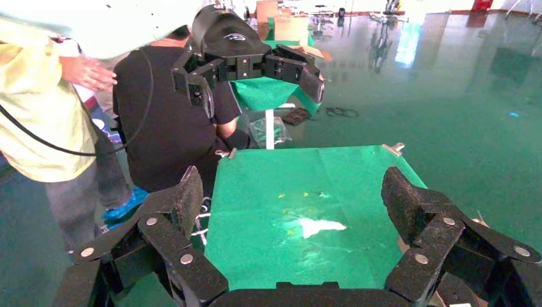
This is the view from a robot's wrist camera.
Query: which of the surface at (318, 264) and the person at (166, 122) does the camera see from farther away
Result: The person at (166, 122)
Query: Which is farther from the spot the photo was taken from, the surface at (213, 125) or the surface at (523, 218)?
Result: The surface at (523, 218)
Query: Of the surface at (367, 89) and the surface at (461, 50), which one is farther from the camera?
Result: The surface at (461, 50)
